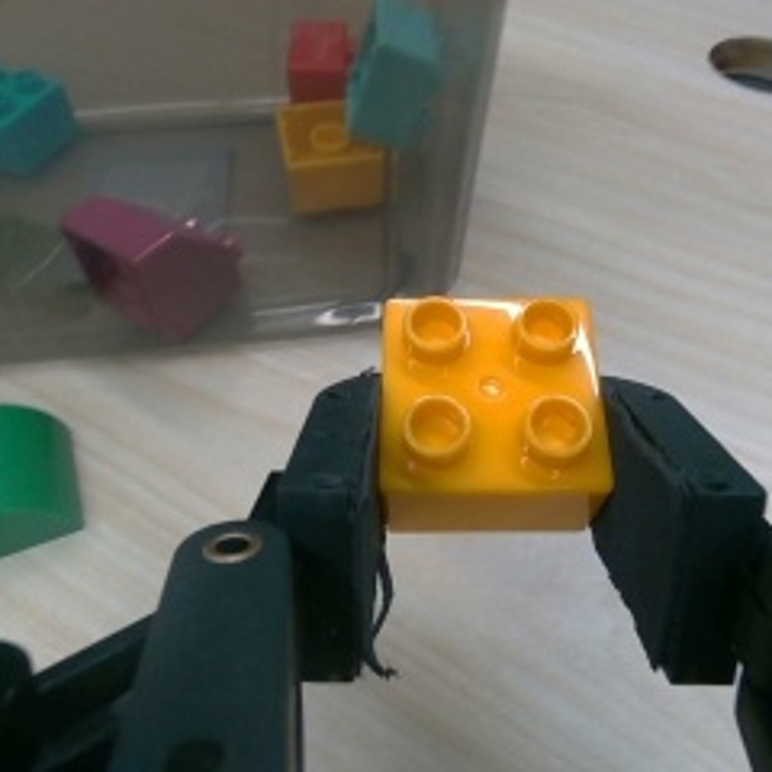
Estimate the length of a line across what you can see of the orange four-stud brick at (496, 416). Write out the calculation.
Physical size ~ 3.4 cm
Endpoints: (496, 300), (496, 529)
Size in pixels = 529 - 300 = 229 px
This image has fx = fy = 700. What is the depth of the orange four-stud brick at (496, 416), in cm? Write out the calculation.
Distance = focal length * physical size / size in pixels = 700 * 3.4 / 229 = 10.4 cm
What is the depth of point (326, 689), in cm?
14.7
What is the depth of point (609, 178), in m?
0.256
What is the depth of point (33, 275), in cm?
16.8
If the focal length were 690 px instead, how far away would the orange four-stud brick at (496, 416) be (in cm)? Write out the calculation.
Distance = focal length * physical size / size in pixels = 690 * 3.4 / 229 = 10.2 cm
